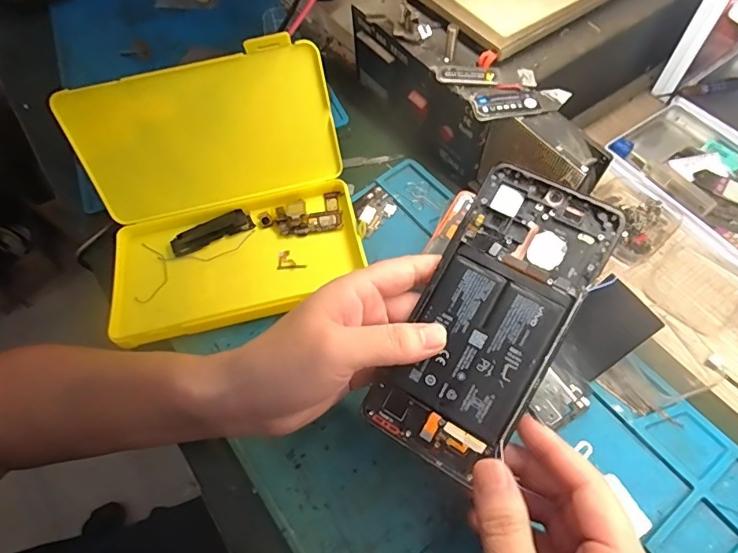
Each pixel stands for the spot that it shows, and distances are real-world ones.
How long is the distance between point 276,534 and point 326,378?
128 millimetres

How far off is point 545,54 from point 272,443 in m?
0.341

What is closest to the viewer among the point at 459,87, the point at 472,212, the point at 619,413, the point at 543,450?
the point at 543,450

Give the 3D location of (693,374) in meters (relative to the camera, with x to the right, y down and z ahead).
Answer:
(0.220, 0.067, 0.314)

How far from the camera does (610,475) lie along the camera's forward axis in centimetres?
28.2

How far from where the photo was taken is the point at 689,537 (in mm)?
265

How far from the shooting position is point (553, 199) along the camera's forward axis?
0.253 m

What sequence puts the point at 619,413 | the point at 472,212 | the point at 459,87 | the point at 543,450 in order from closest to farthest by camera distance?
the point at 543,450
the point at 472,212
the point at 619,413
the point at 459,87

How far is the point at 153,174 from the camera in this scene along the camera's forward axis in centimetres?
39.1

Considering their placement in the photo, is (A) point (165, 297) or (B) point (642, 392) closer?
(B) point (642, 392)

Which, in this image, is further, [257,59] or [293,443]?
[257,59]

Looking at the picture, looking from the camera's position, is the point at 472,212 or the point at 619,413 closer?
the point at 472,212

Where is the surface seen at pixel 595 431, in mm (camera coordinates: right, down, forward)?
(145, 99, 296)

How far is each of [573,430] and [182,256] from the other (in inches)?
12.41

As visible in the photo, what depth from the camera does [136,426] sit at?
26.6 cm

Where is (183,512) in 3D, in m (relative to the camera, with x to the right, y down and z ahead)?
(-0.199, 0.254, 0.496)

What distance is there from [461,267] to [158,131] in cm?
26.2

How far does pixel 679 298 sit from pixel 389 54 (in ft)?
0.955

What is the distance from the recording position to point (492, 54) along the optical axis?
0.333 meters

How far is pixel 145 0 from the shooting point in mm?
578

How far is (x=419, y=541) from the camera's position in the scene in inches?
10.76

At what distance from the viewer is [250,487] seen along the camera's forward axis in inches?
11.53

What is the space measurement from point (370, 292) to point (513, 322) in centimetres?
7.8
